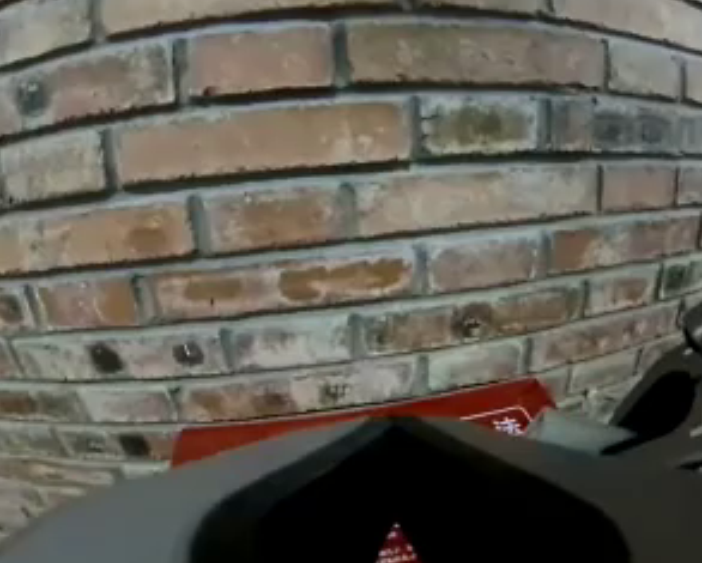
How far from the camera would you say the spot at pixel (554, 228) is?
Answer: Approx. 30.8 centimeters
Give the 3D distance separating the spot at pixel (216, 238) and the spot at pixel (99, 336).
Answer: Approx. 15.9 centimeters
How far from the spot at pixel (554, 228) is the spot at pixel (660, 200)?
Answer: Approx. 14.8 centimeters
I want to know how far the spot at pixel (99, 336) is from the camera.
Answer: Approx. 31.0 centimeters
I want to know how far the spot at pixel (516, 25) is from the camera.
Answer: Approx. 23.4 centimeters
